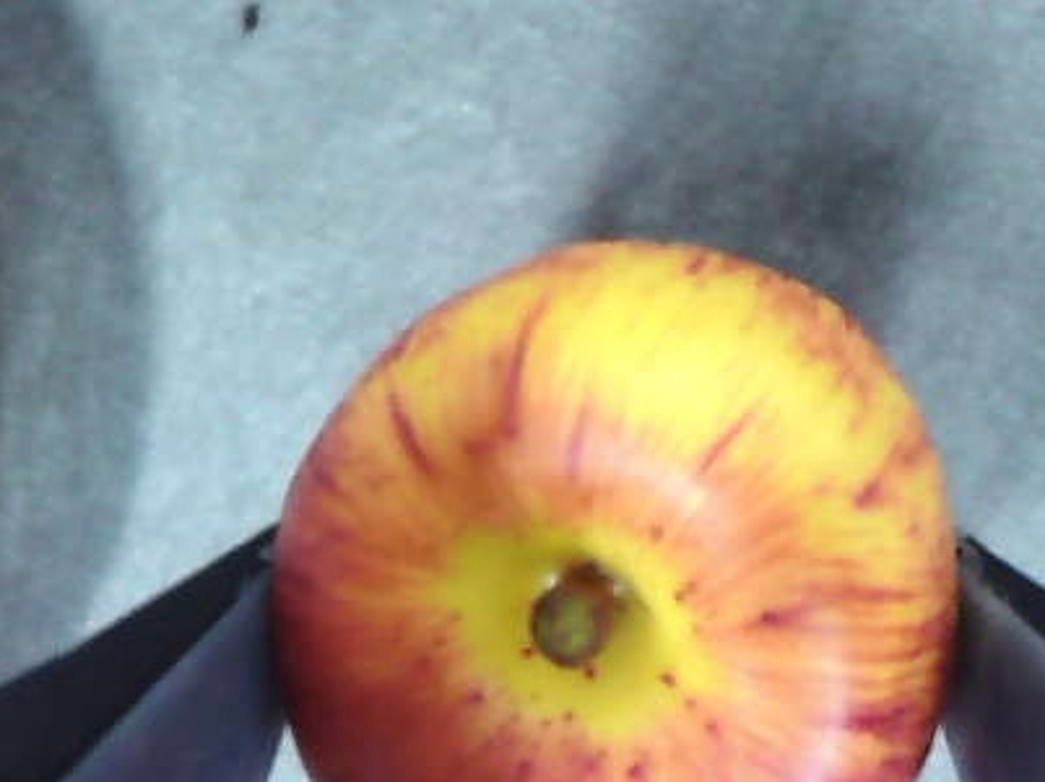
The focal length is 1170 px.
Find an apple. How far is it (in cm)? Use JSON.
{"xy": [617, 591], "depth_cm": 10.5}
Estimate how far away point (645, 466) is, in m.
0.100
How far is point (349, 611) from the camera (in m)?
0.105
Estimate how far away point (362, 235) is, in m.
0.170
